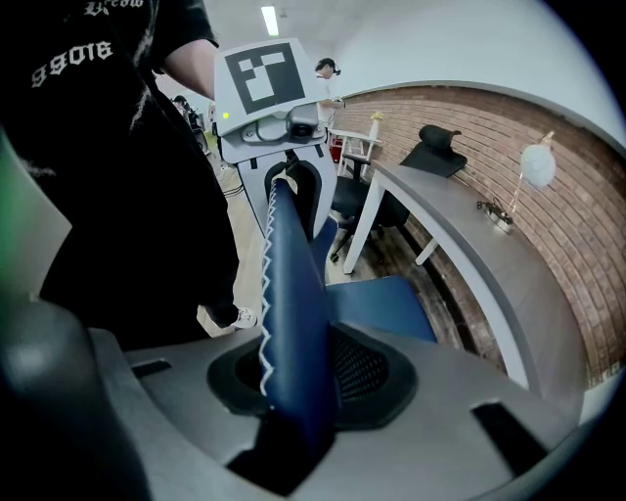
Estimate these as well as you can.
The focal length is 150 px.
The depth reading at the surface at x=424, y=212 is 32.6 centimetres.
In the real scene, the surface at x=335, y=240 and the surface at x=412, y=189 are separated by 93.0 centimetres, point to point.
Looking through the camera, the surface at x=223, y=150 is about 10.9 centimetres away.
